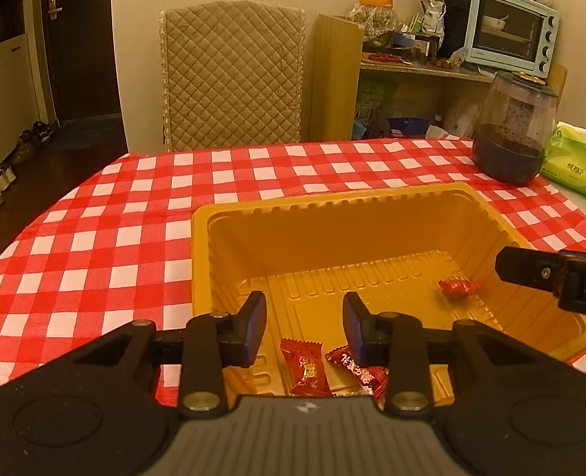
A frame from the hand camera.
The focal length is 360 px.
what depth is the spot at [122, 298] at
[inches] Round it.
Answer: 11 in
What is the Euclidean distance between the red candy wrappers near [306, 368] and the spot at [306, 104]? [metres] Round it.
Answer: 1.20 m
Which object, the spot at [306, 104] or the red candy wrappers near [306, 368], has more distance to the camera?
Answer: the spot at [306, 104]
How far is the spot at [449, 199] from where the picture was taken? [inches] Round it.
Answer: 13 in
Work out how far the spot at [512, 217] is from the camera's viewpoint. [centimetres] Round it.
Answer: 40 cm
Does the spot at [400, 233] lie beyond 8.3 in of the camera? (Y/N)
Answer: Y
